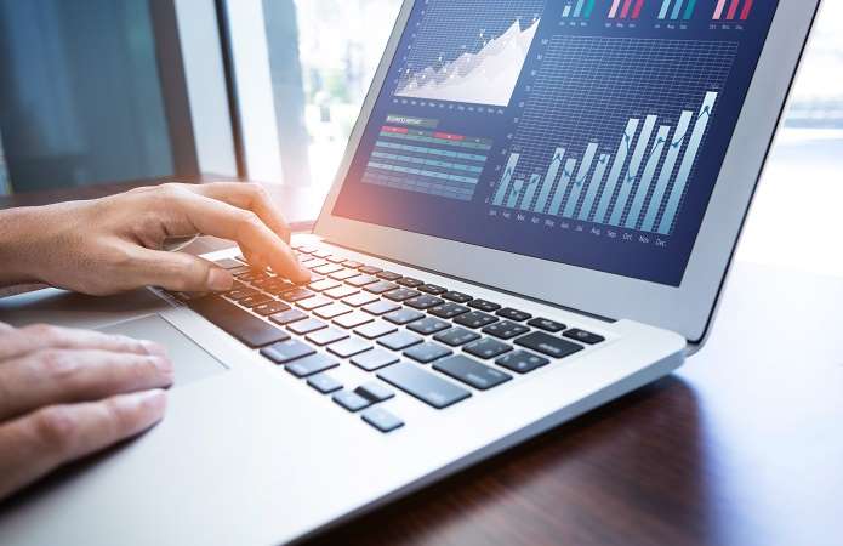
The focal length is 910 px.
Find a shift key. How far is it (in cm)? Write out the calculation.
Position in the image: (423, 385)
Endpoints: (381, 370), (463, 399)
Apparent size = √((463 - 381)² + (399 - 370)²) = 87 px
Actual size ≈ 3.6 cm
Depth = focal length × actual size / apparent size = 910 × 3.6 / 87 = 37.7 cm
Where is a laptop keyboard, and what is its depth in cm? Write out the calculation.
Position in the image: (385, 333)
Endpoints: (177, 296), (603, 340)
Apparent size = √((603 - 177)² + (340 - 296)²) = 428 px
Actual size ≈ 20.2 cm
Depth = focal length × actual size / apparent size = 910 × 20.2 / 428 = 42.9 cm
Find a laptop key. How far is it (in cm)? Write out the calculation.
Position in the image: (237, 322)
Endpoints: (188, 301), (286, 339)
Apparent size = √((286 - 188)² + (339 - 301)²) = 105 px
Actual size ≈ 5.3 cm
Depth = focal length × actual size / apparent size = 910 × 5.3 / 105 = 45.9 cm
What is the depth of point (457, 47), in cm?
57.7
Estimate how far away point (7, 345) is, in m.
0.370
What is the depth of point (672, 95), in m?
0.462
